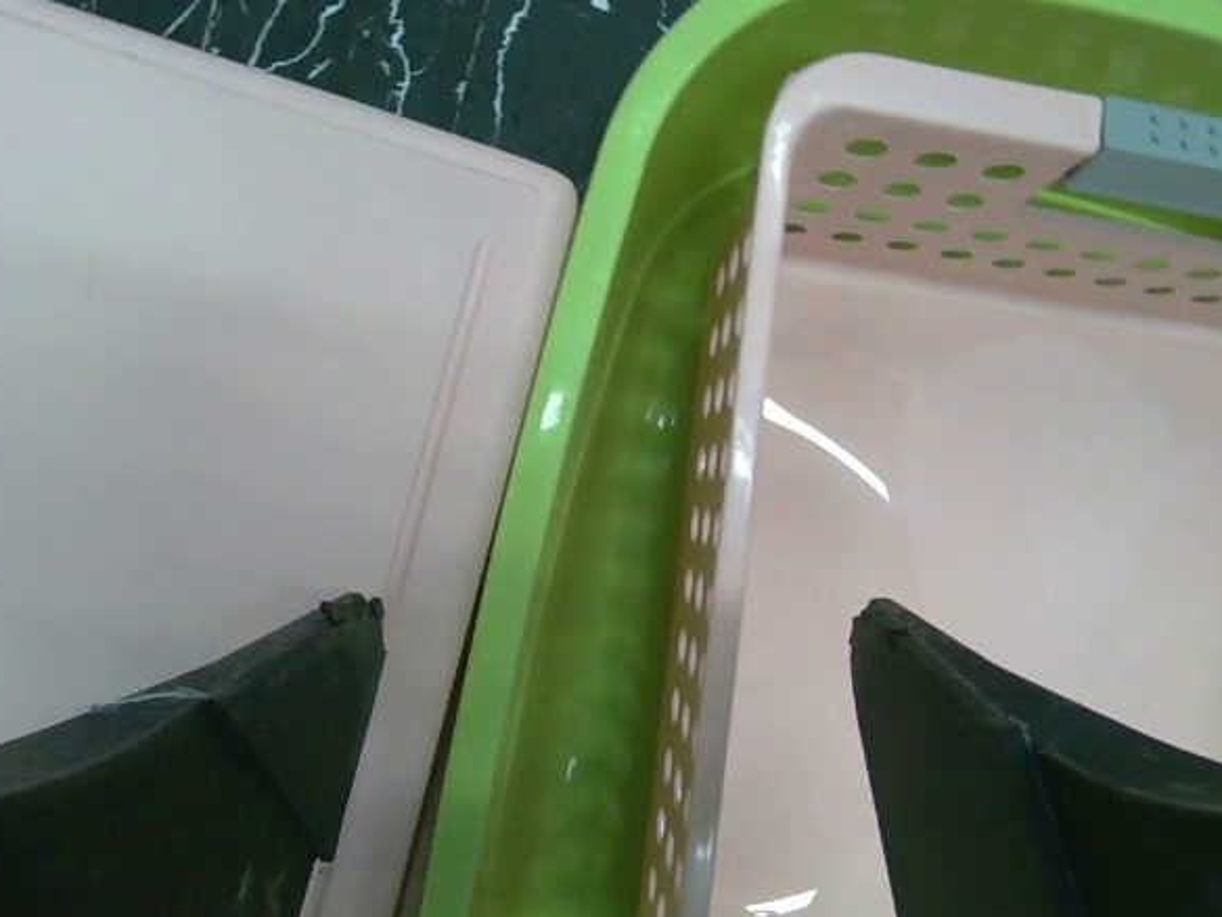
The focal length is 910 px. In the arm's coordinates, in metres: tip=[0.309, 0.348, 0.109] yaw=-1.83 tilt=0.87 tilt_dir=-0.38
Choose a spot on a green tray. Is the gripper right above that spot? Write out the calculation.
Green tray: pixel (561, 817)
Where the gripper would land: (578, 577)
Gap right in the picture ≈ -0.005 m
Gap up in the picture ≈ -0.062 m
Picture right, in the arm's axes = (cos(yaw), sin(yaw)) = (cos(-1.83), sin(-1.83)) = (-0.256, -0.967)
Picture up, in the arm's axes = (-sin(yaw), cos(yaw)) = (0.967, -0.256)
Move = gap right * picture right + gap up * picture up = -0.005 * (-0.256, -0.967) + (-0.062) * (0.967, -0.256) = (-0.059, 0.021) m
Target = tip + move = (0.309, 0.348) + (-0.059, 0.021) = (0.250, 0.369) m
Length of the move = sqrt((-0.059)^2 + 0.021^2) = 0.063 m
Lined up (within 0.02 m)? 0.063 >= 0.02, so no
